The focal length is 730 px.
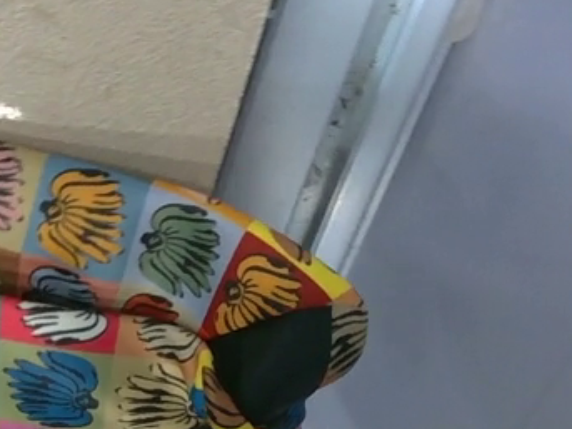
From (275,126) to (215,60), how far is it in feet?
0.078

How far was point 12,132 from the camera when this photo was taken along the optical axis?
0.465ft

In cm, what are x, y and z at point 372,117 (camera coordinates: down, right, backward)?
(-2.4, 2.1, -18.1)

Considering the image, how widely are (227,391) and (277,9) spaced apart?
7.6 centimetres

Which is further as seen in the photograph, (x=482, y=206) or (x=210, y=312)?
(x=482, y=206)

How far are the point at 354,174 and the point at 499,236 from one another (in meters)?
0.040

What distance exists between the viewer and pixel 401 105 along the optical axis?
0.600ft

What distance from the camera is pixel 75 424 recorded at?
14.6 centimetres

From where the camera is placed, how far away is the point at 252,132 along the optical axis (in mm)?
159

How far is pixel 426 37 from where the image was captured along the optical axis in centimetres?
17.4

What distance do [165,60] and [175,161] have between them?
22 mm

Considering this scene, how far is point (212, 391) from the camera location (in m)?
0.132

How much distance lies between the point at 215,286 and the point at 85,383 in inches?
1.34

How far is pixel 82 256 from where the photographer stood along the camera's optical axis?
0.459ft

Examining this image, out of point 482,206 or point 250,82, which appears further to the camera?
point 482,206

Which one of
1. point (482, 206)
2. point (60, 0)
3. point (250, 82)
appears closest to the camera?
point (60, 0)

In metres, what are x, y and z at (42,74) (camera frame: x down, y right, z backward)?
(-0.027, -0.047, -0.137)

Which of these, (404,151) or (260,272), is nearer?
(260,272)

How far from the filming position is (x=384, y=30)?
16.8 cm

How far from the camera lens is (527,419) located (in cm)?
15.5

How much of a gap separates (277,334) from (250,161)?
0.152 feet

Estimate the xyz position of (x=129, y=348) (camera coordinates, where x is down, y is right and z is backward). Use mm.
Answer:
(26, -31, -141)

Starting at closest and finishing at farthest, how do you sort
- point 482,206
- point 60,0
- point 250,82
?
point 60,0, point 250,82, point 482,206
